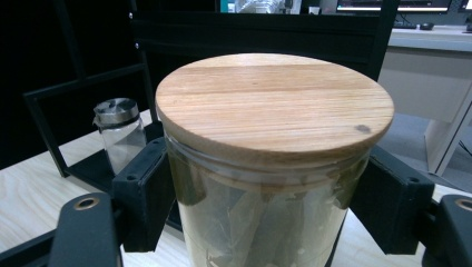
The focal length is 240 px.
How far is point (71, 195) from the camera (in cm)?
34.1
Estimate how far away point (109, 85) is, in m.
0.873
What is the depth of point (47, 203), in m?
0.328
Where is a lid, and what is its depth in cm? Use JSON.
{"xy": [261, 108], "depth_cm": 6.4}
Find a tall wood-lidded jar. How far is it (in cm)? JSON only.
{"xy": [276, 119], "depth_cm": 5.9}
